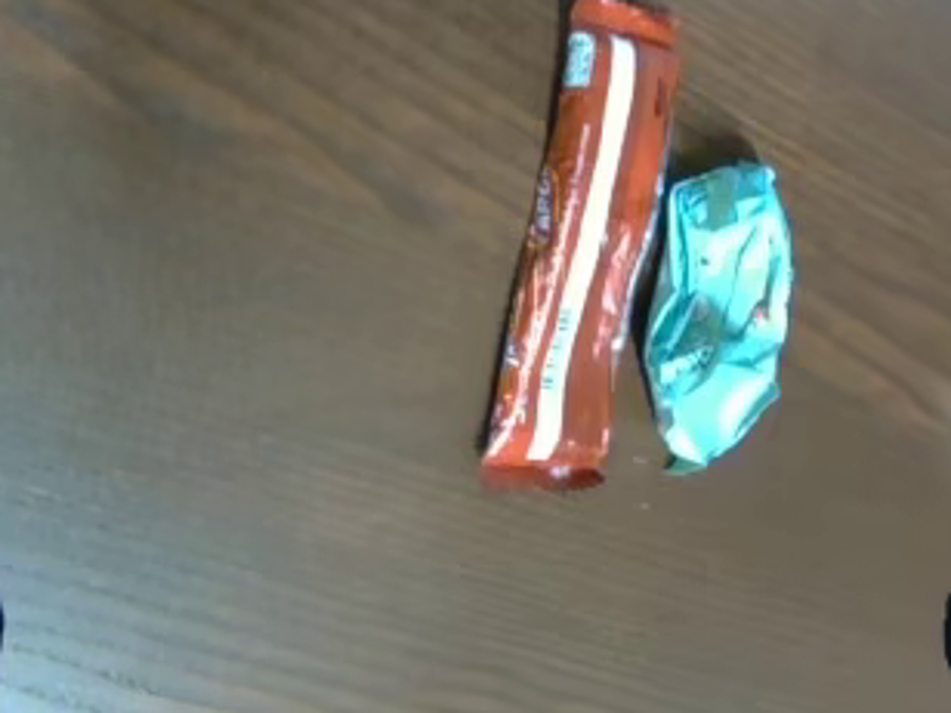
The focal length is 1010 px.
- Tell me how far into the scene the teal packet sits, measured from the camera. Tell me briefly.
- In this image, the depth of the teal packet is roughly 361 millimeters.
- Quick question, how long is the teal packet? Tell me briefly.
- The estimate for the length of the teal packet is 112 millimeters.
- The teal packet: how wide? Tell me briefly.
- The teal packet measures 48 millimeters across.
